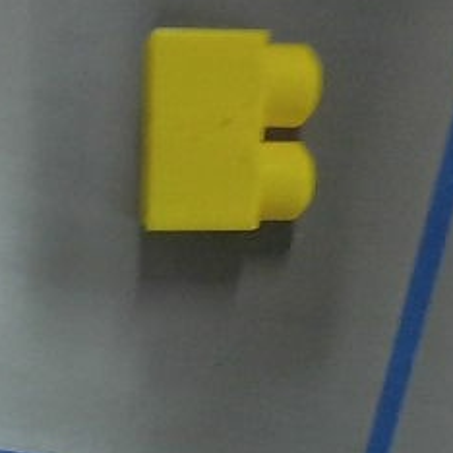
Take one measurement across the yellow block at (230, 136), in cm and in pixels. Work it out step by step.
True size ≈ 6.3 cm
Opposite edges: (229, 229), (233, 29)
Size in pixels = √((233 − 229)² + (229 − 29)²) = 200 px
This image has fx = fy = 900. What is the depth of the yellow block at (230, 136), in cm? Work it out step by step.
Depth = focal length × true size / size in pixels = 900 × 6.3 / 200 = 28.4 cm
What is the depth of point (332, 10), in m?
0.316
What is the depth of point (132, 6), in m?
0.310
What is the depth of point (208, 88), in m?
0.287
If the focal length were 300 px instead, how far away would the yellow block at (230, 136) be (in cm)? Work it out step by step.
Depth = focal length × true size / size in pixels = 300 × 6.3 / 200 = 9.4 cm
